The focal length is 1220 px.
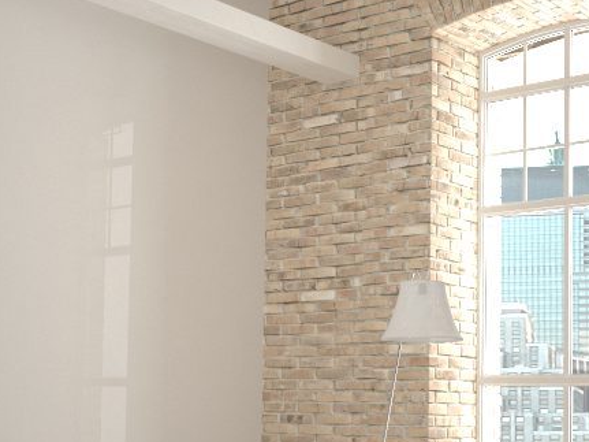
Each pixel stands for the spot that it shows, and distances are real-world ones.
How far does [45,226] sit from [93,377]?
42.3 inches

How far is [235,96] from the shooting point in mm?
9621

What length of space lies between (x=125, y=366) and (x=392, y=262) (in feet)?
6.86

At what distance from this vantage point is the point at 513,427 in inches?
350

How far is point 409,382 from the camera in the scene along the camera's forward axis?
8690mm

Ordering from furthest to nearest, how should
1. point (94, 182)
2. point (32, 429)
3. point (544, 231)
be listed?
1. point (544, 231)
2. point (94, 182)
3. point (32, 429)

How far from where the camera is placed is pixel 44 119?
8.10 metres

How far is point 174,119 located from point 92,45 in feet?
2.90

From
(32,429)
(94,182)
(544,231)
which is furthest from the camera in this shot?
(544,231)

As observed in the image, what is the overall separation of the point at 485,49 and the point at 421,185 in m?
1.31

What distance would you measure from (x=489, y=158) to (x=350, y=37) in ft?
4.59

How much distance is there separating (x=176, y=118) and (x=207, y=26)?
1.08m

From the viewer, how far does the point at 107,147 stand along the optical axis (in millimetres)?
8511

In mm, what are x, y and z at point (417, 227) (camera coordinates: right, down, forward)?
(882, 56, 8831)

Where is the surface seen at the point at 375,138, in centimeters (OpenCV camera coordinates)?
(60, -60, 919)

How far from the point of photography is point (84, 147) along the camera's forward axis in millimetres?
8347

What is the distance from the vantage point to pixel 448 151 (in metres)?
9.04

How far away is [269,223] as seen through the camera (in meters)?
9.73

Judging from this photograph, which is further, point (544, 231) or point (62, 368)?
point (544, 231)

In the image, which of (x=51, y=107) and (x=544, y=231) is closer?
(x=51, y=107)

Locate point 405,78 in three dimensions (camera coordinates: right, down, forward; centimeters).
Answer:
(81, -103, 908)

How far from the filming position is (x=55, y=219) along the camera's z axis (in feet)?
26.5
